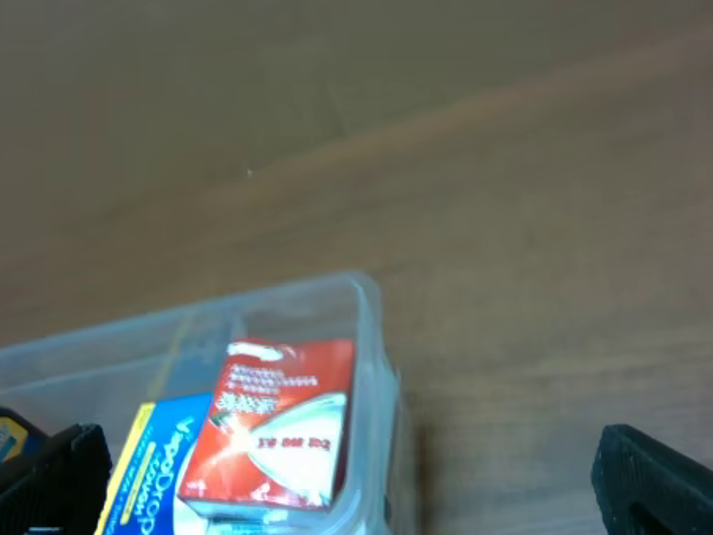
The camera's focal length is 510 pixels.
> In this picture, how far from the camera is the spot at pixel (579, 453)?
10.0 inches
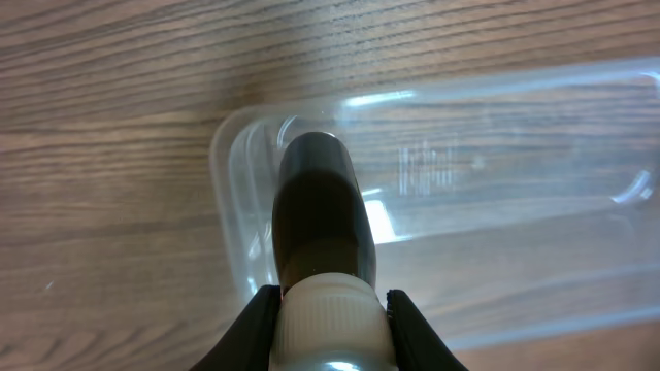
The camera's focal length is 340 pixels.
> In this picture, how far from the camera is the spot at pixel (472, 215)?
10.3 inches
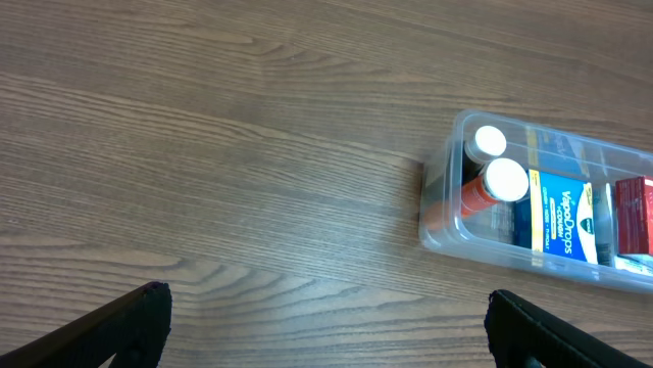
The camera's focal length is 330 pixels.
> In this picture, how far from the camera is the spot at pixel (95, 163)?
13.5 inches
